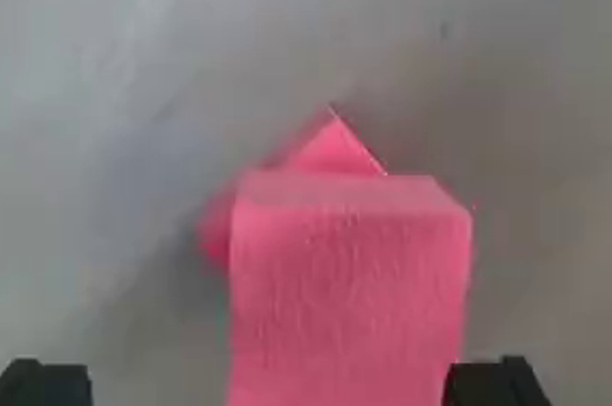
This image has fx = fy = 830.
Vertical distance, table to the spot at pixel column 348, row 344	12.1 centimeters
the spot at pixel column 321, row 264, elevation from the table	12.1 centimeters
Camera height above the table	32.1 centimeters
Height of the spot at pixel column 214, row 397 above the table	0.0 centimeters
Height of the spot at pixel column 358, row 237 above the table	12.1 centimeters
